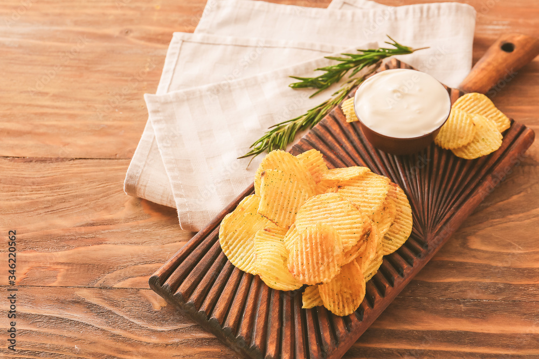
**Which is the far one, the potato chip near (334, 217) or the surface at (11, 99)? Answer in a sentence.**
Comparing the potato chip near (334, 217) with the surface at (11, 99), the object at greater depth is the surface at (11, 99).

**1500 mm — is the rosemary sprig near (323, 83) closer than that to the camera?**
Yes

**What's the depth to the brown bowl near (399, 142)? (Unit: mm) Answer in a sentence.**
The brown bowl near (399, 142) is at a depth of 509 mm.

**What's the camera's distance to the pile of potato chips near (316, 229)? (Unit: mm) Answer in a sentence.**
The distance from the camera to the pile of potato chips near (316, 229) is 468 mm.

**Tell which is farther away: the surface at (299, 191) or the surface at (234, 96). Answer in a sentence.**
For the surface at (299, 191) versus the surface at (234, 96), the deeper object is the surface at (234, 96).

**distance camera the surface at (359, 7)
(Unit: mm) Answer in a sentence.**
The surface at (359, 7) sits 677 mm from the camera.

